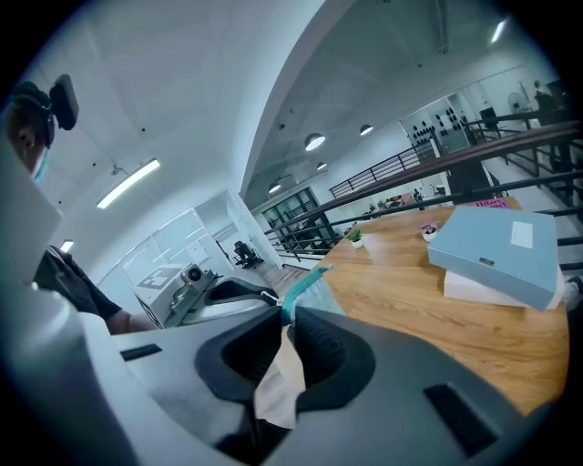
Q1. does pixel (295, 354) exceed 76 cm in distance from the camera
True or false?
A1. False

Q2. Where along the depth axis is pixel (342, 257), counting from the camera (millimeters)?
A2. 726 mm

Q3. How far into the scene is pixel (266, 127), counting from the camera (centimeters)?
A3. 135.7 cm

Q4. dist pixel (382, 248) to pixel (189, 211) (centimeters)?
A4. 337.4 cm

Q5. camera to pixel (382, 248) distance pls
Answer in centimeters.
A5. 58.1 cm

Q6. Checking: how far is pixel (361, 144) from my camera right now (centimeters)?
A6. 491.0 cm

